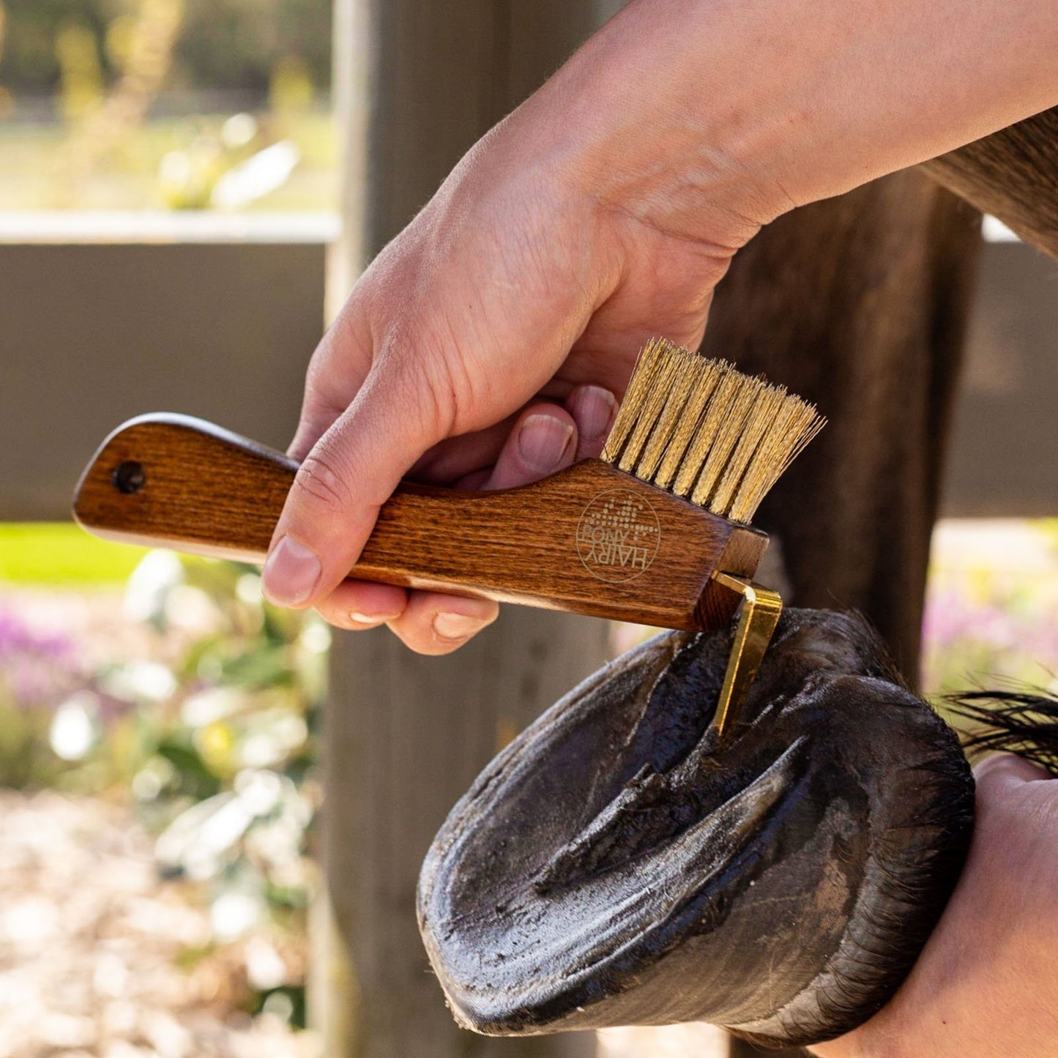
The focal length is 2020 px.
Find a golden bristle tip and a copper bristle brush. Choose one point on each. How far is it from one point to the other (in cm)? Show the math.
Golden bristle tip: pixel (708, 430), depth ≈ 48.7 cm
Copper bristle brush: pixel (518, 535), depth ≈ 48.5 cm
Gap in the image plane ≈ 5.2 cm
Depth gap = 48.7 − 48.5 = 0.2 cm
Straight-line distance = √(gap in the image plane² + depth gap²) = √(5.2² + 0.2²) = 5.2 cm
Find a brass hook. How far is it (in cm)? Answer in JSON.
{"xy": [745, 649], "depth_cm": 44.1}
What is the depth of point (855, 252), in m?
0.657
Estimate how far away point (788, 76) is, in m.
0.428
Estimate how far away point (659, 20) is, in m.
0.439
